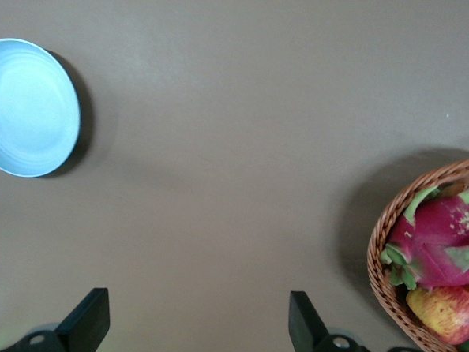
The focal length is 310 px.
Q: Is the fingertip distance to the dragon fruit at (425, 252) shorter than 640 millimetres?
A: Yes.
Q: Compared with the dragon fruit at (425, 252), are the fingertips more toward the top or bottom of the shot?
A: Bottom.
